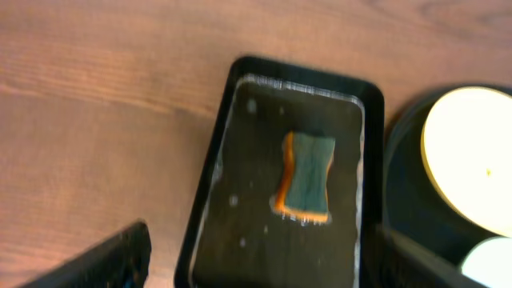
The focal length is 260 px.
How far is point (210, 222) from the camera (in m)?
0.276
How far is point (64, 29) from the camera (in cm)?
34.3
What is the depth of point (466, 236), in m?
0.297
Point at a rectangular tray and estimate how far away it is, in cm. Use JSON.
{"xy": [250, 249], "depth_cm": 27.1}
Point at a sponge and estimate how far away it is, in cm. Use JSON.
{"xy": [301, 198], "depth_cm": 28.3}
